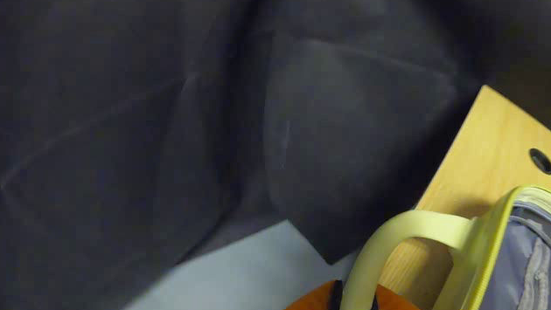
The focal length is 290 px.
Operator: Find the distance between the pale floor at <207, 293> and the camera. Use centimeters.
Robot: 75.4
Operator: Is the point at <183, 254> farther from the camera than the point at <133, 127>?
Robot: yes
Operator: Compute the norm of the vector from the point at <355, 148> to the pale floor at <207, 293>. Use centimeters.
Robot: 65.9
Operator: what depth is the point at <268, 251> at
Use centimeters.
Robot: 83.8
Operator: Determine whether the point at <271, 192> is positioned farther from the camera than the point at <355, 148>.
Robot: yes
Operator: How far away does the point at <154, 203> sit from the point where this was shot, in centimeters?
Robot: 55.0
